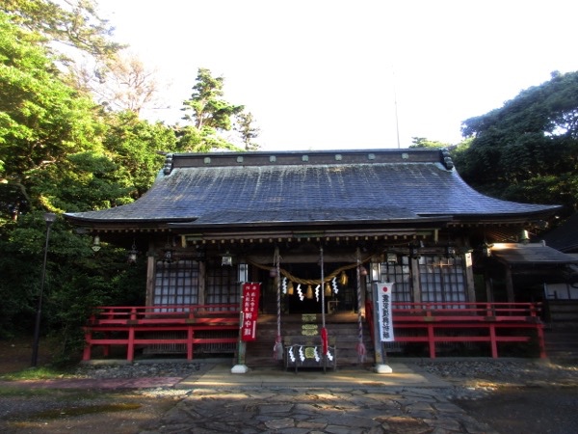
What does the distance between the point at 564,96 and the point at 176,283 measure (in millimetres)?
25069

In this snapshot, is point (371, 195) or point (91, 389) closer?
point (91, 389)

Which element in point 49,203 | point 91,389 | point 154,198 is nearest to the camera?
point 91,389

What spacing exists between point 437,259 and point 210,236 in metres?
7.84

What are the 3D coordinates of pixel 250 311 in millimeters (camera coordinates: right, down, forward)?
(-1007, 2485, 9789)

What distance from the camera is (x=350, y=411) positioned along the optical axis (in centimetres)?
654

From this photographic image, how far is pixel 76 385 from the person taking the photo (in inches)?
340

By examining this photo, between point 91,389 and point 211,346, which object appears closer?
point 91,389

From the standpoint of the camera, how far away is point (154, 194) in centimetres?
1451

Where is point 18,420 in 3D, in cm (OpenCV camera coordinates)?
(-461, 346, 631)

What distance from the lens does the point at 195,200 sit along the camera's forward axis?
14.0 meters

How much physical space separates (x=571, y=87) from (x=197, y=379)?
1055 inches

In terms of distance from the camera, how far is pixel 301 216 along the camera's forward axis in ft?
33.2

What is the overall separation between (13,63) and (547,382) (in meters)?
21.9

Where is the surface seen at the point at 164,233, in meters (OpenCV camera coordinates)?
(-4.25, 0.57, 12.61)

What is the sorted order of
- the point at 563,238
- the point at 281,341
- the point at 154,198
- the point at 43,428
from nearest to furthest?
the point at 43,428
the point at 281,341
the point at 154,198
the point at 563,238

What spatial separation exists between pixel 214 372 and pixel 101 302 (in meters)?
4.32

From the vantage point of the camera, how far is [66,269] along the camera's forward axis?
17.2 metres

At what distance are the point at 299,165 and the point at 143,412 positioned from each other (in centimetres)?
1207

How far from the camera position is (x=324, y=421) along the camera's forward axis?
6.03m

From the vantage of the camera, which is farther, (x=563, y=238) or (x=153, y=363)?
(x=563, y=238)

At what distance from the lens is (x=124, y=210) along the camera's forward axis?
1288cm

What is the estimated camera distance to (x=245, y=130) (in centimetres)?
3994
